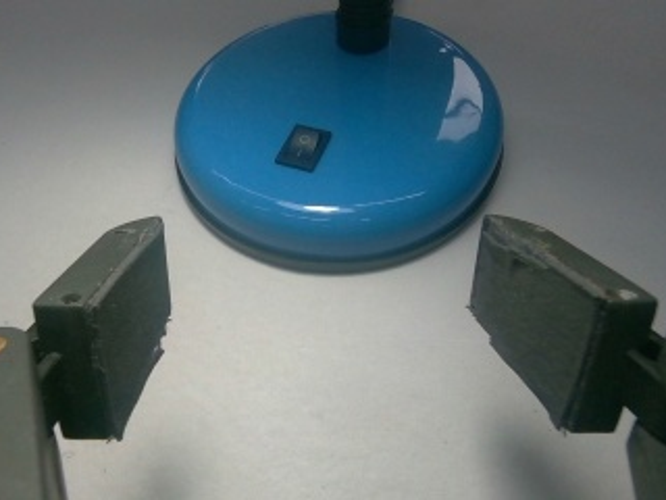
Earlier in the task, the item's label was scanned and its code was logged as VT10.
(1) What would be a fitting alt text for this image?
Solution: An open robot gripper facing a shiny blue round base with a black switch on a pale surface.
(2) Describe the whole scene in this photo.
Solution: A glossy blue round base with a dark post rising from it sits on a pale surface. Two dark grey-green gripper jaws reach in from the left and right sides, open and holding nothing.
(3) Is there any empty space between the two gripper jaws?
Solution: Yes, the jaws are apart with nothing held between them.
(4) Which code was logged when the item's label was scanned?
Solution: The code was VT10.
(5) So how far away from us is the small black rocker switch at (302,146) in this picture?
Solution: Depth: 17.0cm.
